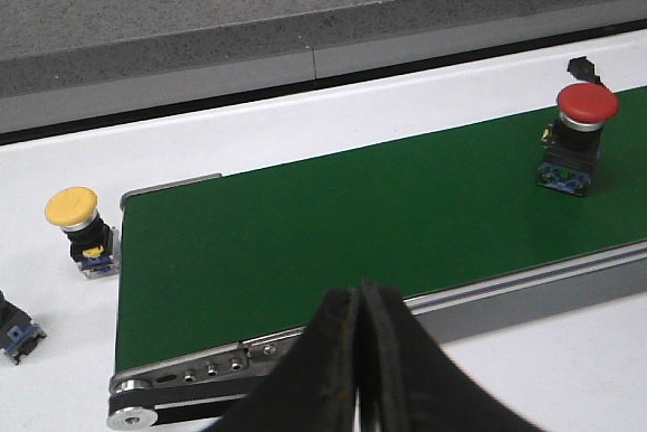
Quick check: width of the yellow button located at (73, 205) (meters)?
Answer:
About 0.038 meters
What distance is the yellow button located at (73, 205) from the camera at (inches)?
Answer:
About 16.6 inches
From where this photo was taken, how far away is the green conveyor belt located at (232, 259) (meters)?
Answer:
About 0.385 meters
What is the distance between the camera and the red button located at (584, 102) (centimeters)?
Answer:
About 36.5 centimeters
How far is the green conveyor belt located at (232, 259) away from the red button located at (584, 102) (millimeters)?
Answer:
About 260 millimeters
